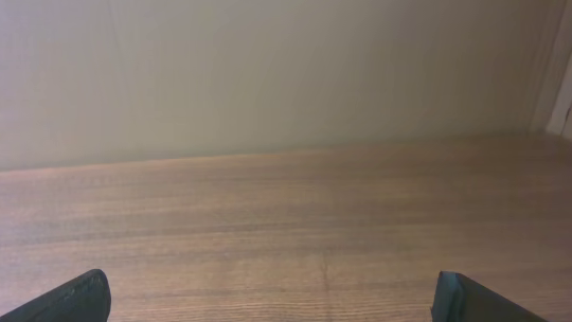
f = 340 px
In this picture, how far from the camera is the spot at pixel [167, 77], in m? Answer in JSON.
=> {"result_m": 0.581}
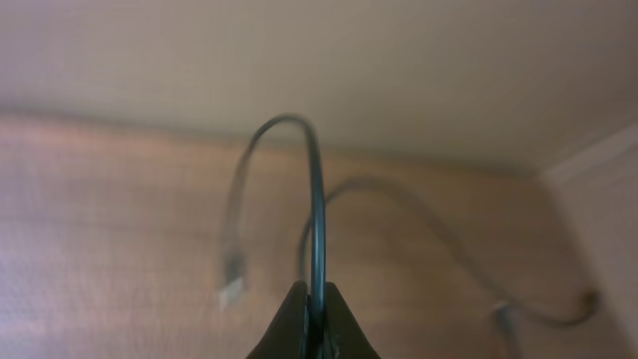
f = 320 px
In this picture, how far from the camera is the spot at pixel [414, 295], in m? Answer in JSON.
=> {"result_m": 0.330}
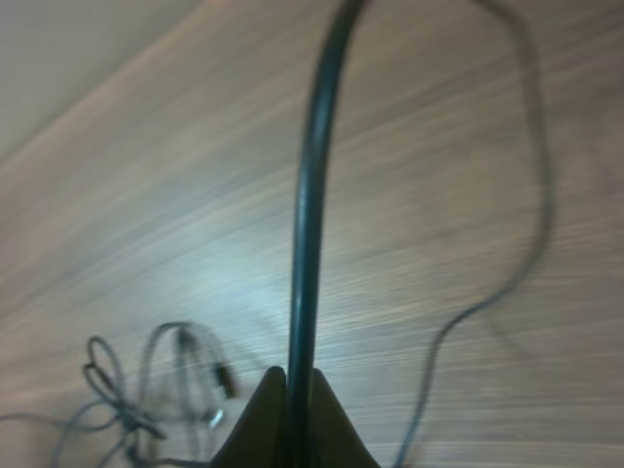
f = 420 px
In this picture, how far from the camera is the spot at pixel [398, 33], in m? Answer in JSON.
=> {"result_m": 0.343}
